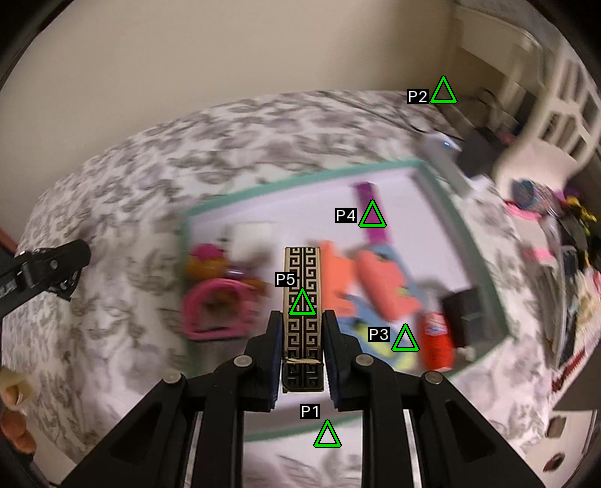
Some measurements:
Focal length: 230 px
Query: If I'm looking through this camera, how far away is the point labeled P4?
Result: 23.4 centimeters
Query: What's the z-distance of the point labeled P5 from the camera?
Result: 11.8 centimeters
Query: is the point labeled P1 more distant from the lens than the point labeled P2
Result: nope
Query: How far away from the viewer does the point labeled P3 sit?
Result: 18.6 centimeters
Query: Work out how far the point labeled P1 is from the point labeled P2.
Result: 70.0 centimeters
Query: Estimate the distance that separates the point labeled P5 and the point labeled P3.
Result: 12.8 centimeters
